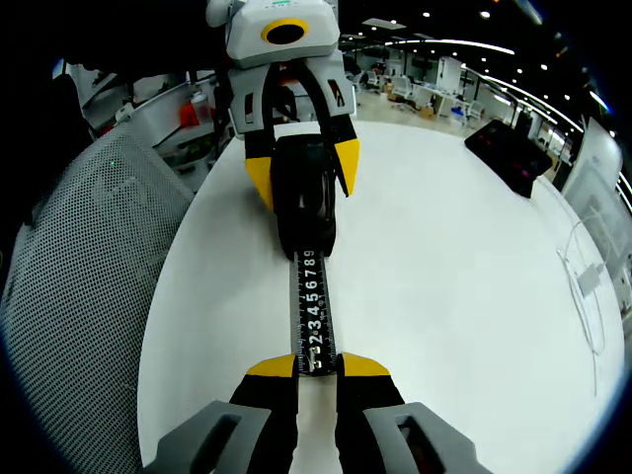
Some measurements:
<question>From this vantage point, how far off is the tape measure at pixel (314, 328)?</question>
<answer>It's about 126 mm away.</answer>
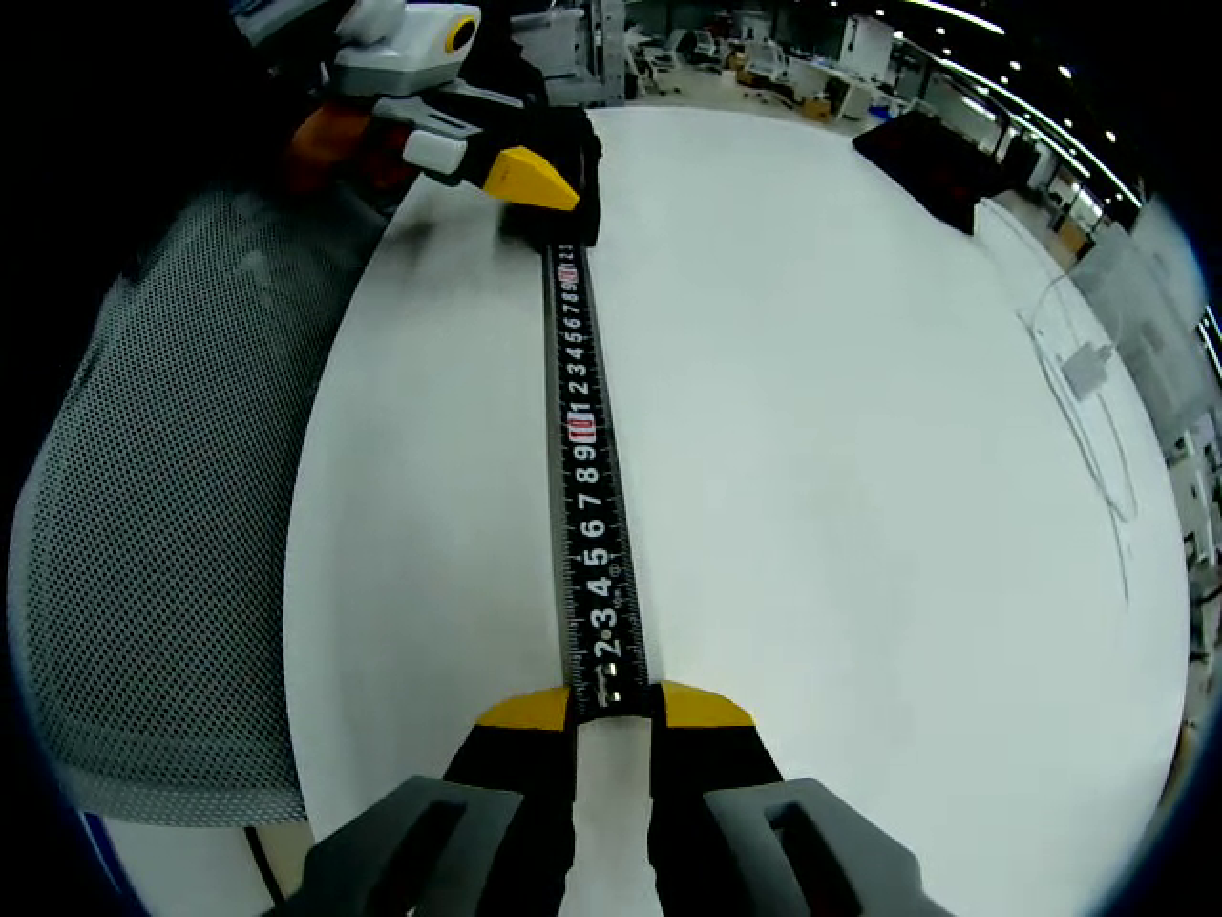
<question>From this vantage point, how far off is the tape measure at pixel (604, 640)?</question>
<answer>It's about 113 mm away.</answer>
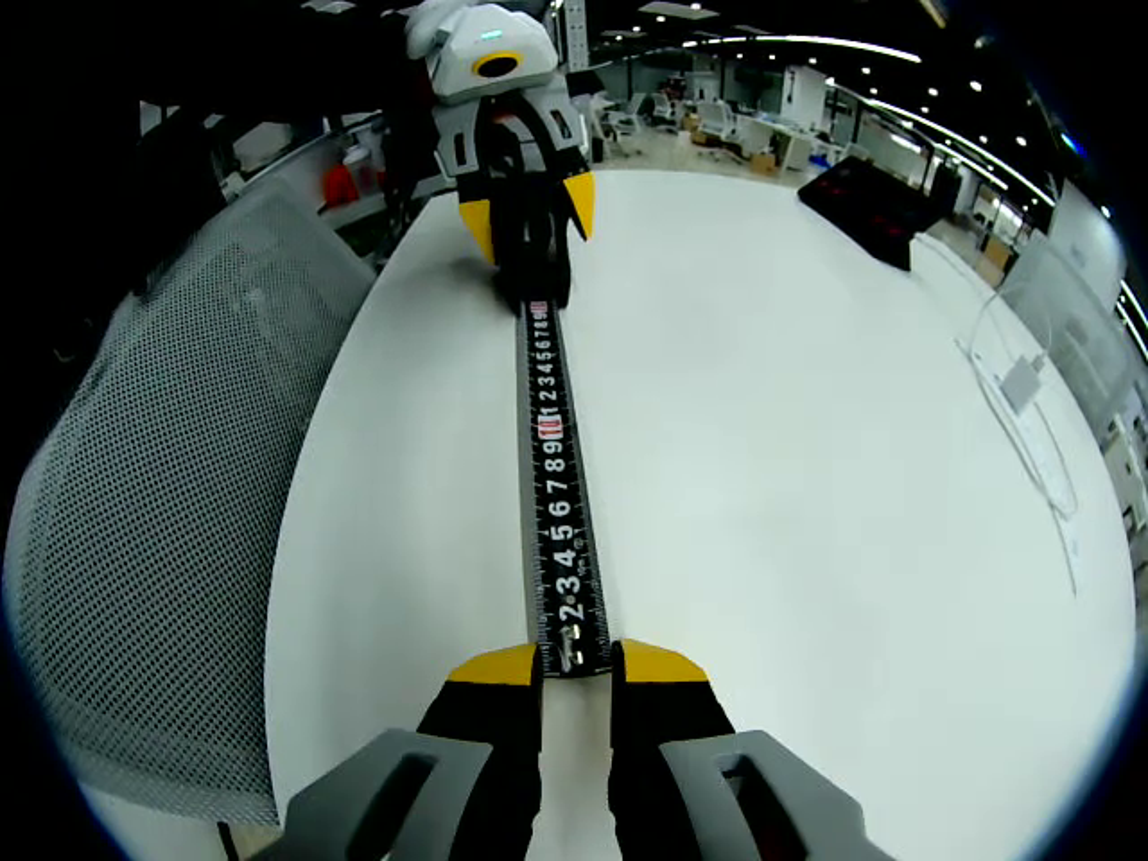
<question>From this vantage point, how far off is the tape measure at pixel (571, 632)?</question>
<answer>It's about 118 mm away.</answer>
